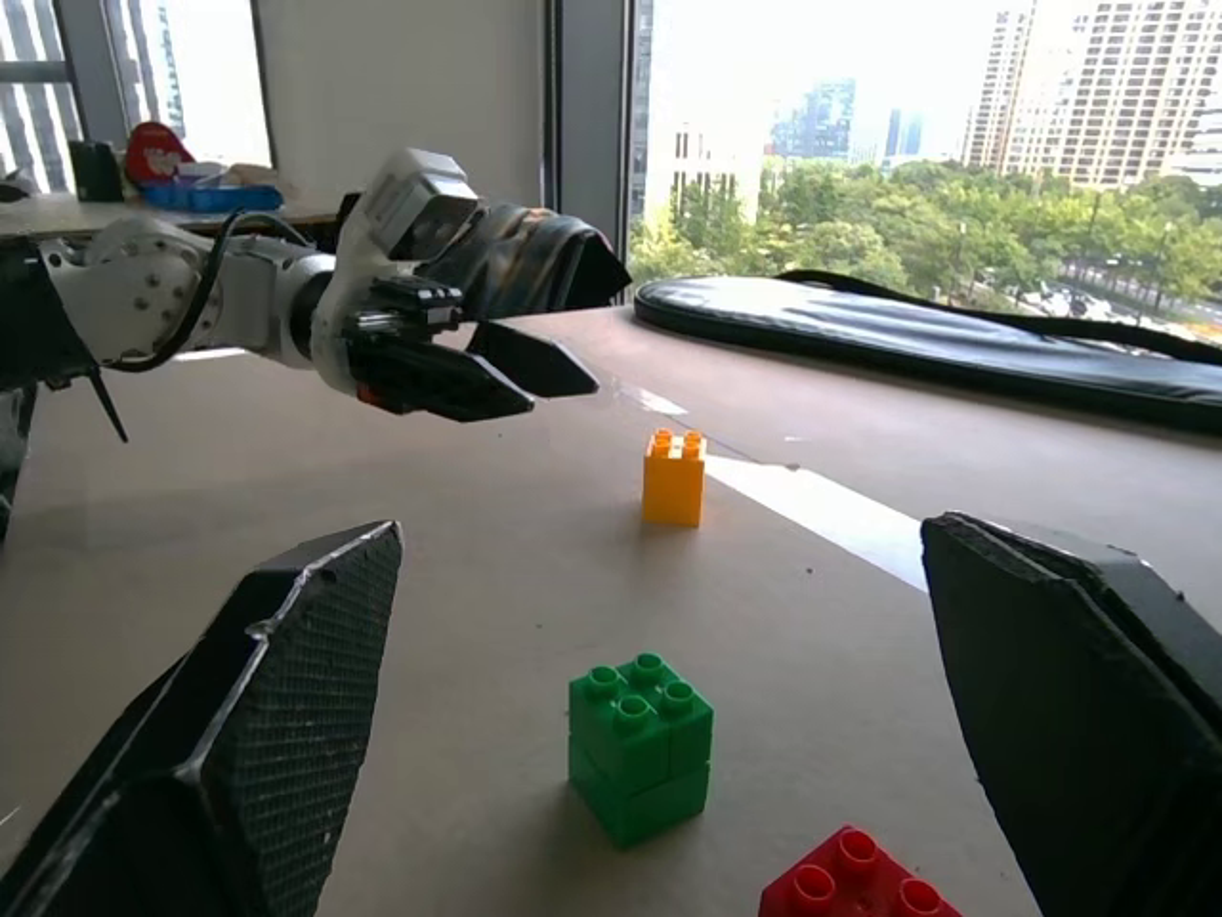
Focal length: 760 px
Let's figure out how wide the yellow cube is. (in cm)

3.0 centimeters

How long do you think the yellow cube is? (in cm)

4.7 centimeters

